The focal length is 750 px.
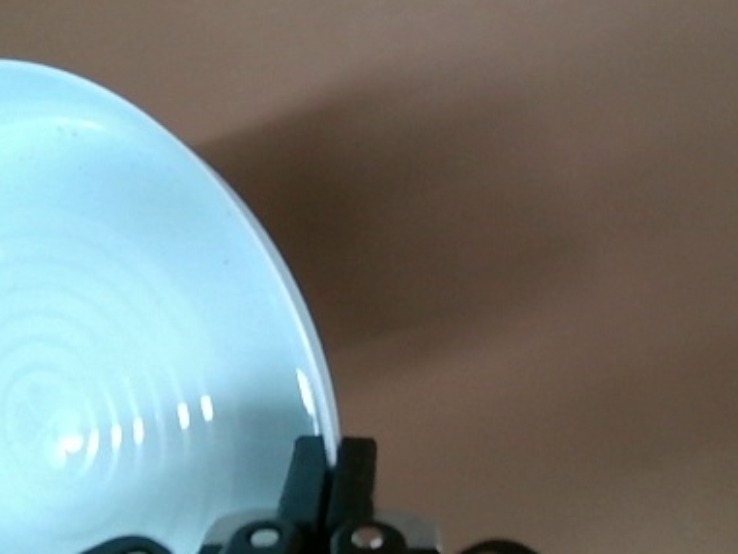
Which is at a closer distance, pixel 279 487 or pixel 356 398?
pixel 279 487

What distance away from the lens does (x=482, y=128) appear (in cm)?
49.9

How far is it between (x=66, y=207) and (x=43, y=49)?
386 mm

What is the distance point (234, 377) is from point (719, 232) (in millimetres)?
421

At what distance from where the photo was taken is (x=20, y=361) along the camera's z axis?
20.5cm

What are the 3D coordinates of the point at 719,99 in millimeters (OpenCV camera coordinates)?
(230, -116, 475)

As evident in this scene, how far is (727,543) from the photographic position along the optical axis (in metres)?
0.575

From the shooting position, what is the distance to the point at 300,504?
0.439ft

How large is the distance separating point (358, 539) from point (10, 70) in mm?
130

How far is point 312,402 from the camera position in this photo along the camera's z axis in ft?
0.575

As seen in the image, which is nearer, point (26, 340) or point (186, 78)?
point (26, 340)

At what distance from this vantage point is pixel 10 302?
0.662 feet

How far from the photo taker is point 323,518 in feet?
0.435

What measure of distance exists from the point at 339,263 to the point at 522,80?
0.182 meters

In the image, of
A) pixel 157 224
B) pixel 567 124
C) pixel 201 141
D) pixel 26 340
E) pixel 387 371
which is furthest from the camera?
pixel 387 371

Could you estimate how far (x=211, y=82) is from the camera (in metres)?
0.509

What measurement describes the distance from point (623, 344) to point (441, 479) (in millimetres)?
174

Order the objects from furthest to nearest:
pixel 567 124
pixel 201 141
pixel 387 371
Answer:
pixel 387 371
pixel 201 141
pixel 567 124

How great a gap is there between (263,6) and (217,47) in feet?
0.140

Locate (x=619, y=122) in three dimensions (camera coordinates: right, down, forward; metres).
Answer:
(0.167, -0.103, 0.487)

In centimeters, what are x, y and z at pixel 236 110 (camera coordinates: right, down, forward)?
(-9.2, -11.6, 51.4)

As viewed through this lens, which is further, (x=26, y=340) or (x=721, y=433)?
(x=721, y=433)

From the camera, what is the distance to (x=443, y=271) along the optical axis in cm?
53.5
